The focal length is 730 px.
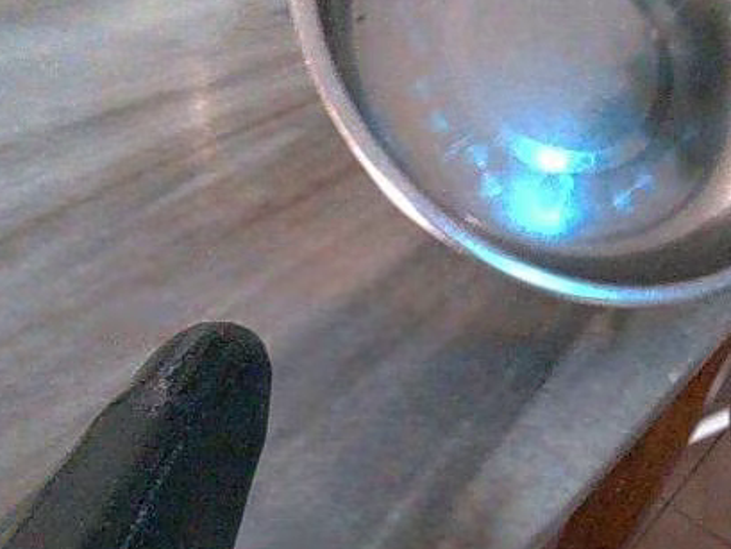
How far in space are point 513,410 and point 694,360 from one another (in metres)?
0.046

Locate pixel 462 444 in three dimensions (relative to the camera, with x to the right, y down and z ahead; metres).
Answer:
(0.019, 0.034, 0.141)

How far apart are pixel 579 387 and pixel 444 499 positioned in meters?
0.043

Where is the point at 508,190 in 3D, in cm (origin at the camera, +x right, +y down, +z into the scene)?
(3.5, -2.1, 17.8)

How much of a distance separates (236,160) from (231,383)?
12.8 cm

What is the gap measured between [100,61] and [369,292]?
0.444ft

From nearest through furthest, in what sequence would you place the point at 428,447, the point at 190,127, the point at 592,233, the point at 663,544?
1. the point at 428,447
2. the point at 592,233
3. the point at 190,127
4. the point at 663,544

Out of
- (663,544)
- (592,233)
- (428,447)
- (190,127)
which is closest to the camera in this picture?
(428,447)

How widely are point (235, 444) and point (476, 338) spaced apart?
0.083 meters

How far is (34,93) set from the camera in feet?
0.753

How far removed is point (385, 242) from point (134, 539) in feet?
0.406

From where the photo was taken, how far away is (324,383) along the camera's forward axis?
0.149m

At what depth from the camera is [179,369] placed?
84 mm

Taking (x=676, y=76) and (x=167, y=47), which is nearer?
(x=676, y=76)

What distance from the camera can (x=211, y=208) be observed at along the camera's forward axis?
191 millimetres

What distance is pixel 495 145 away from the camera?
0.184m

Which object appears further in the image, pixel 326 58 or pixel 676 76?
pixel 676 76

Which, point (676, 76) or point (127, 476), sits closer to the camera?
point (127, 476)

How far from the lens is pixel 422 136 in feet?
0.598

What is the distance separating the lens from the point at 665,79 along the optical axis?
198mm

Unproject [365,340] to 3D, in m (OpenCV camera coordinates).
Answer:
(0.000, 0.015, 0.159)

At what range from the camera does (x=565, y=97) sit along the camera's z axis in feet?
0.626

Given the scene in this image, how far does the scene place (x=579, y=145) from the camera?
0.188m
